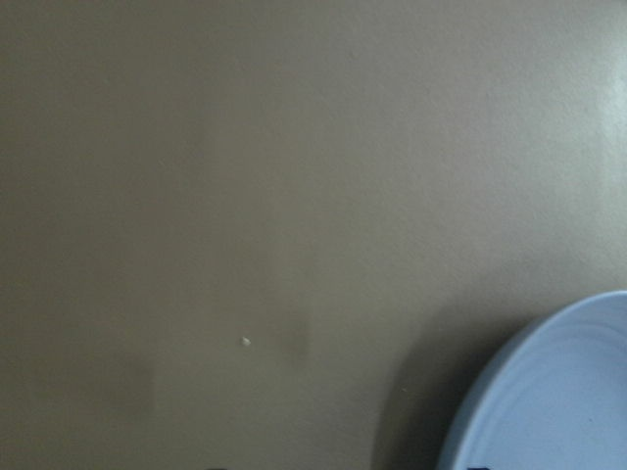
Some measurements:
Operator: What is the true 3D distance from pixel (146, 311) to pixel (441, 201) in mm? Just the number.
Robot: 143
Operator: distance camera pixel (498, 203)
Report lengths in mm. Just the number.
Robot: 236
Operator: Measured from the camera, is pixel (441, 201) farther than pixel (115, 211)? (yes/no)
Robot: Yes.
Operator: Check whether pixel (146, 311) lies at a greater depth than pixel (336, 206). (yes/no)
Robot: No.
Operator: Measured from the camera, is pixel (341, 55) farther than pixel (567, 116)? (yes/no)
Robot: No.
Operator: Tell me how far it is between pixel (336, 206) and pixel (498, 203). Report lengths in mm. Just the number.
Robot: 92
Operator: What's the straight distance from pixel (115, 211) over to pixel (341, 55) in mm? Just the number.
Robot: 116
